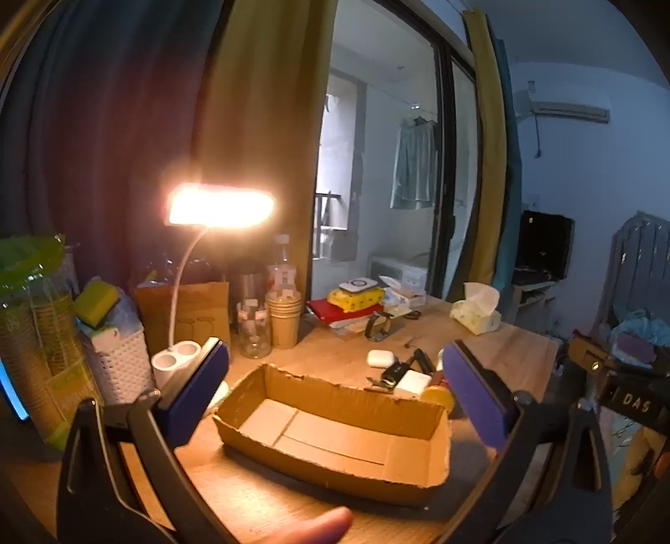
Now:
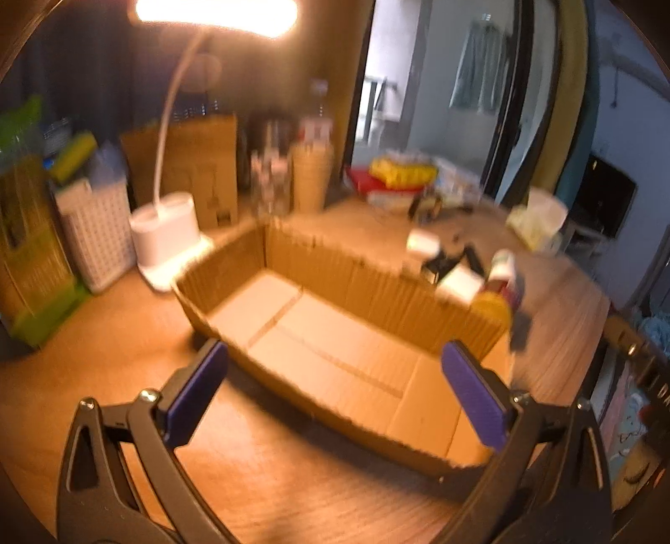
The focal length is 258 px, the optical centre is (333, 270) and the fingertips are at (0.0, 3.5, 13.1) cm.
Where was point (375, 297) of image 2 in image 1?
[350, 407]
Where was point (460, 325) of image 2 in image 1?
[412, 413]
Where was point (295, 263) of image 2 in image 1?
[289, 391]
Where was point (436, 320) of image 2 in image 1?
[395, 413]
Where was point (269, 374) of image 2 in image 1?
[289, 456]
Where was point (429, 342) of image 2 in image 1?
[394, 429]
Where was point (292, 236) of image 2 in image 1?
[286, 372]
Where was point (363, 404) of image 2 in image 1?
[358, 472]
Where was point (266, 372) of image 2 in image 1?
[286, 455]
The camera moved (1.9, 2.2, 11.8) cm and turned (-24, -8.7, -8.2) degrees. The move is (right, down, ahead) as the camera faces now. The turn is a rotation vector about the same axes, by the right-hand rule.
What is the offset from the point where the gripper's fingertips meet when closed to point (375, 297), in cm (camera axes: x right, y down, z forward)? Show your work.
In image 1: (350, 407)
Lens distortion: too large to triangulate
Depth ≈ 23.4 cm
Right of the camera = (x − centre x) × depth ÷ focal length = (375 − 333) × 23.4 ÷ 258 = 3.8 cm
Down from the camera = (y − centre y) × depth ÷ focal length = (297 − 270) × 23.4 ÷ 258 = 2.4 cm
From the fingertips = (right, down, depth) − fingertips = (3.8, 2.4, 23.4) − (0.0, 3.5, 13.1) = (3.8, -1.1, 10.3) cm
If I closed now, would that point be between the fingertips? no
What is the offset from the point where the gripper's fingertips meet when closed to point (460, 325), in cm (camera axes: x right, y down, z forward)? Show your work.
In image 1: (412, 413)
Lens distortion: too large to triangulate
Depth ≈ 20.1 cm
Right of the camera ≈ 11.1 cm
Down from the camera ≈ 4.8 cm
From the fingertips = (right, down, depth) − fingertips = (11.1, 4.8, 20.1) − (0.0, 3.5, 13.1) = (11.1, 1.3, 7.0) cm
If I closed now, would that point be between the fingertips? no
